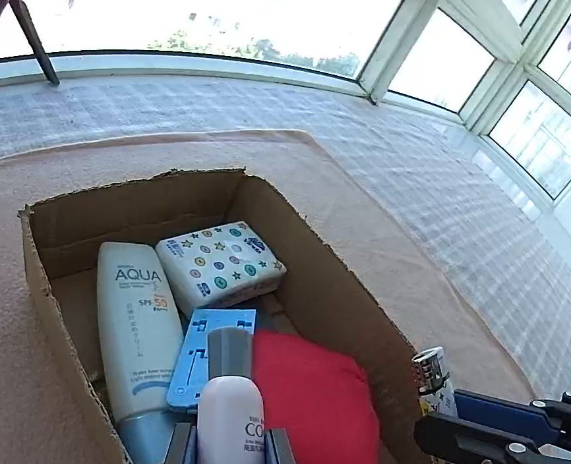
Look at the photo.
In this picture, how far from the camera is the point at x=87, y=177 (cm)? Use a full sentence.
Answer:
Relative to the camera, the point at x=87, y=177 sits at a depth of 31.6 cm.
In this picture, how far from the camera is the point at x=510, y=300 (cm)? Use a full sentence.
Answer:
Relative to the camera, the point at x=510, y=300 sits at a depth of 51.1 cm.
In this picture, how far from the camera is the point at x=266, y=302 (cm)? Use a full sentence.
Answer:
Relative to the camera, the point at x=266, y=302 sits at a depth of 28.4 cm.
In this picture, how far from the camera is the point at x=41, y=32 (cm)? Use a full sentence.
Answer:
Relative to the camera, the point at x=41, y=32 sits at a depth of 42.2 cm.
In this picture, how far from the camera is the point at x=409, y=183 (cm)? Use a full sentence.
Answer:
Relative to the camera, the point at x=409, y=183 sits at a depth of 62.1 cm.
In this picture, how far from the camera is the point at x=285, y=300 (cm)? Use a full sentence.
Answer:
Relative to the camera, the point at x=285, y=300 sits at a depth of 28.6 cm.
